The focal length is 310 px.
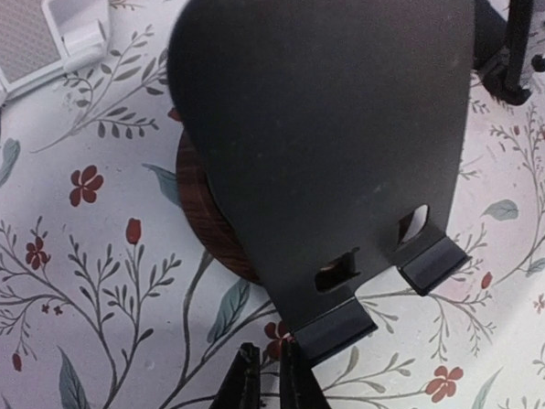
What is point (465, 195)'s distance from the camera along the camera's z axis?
121mm

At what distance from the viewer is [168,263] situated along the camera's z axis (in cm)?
10.6

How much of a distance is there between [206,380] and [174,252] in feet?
0.157

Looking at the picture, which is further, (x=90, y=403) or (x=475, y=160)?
(x=475, y=160)

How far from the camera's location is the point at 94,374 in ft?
0.308

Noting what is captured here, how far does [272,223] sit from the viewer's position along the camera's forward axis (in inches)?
2.41

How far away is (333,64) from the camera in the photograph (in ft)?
0.146

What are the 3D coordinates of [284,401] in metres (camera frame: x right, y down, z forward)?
(0.004, 0.063, 0.087)

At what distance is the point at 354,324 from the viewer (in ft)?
0.306

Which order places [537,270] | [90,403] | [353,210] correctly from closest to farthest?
[353,210]
[90,403]
[537,270]

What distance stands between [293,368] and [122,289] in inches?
2.63

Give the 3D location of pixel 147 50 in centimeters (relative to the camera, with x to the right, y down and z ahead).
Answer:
(-5.8, -7.1, 12.4)

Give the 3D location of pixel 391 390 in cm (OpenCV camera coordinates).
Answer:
(4.7, 7.3, 10.2)

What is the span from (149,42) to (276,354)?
0.144m

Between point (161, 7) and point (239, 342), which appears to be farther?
point (161, 7)

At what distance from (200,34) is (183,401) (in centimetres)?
11.4

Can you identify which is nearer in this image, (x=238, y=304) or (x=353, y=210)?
(x=353, y=210)

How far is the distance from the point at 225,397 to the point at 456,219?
0.370 ft

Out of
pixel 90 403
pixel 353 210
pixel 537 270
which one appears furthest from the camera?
pixel 537 270

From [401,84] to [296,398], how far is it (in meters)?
0.071

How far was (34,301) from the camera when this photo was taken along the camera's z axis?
3.82 inches

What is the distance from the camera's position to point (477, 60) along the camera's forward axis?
13.3 centimetres

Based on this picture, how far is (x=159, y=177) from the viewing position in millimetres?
112
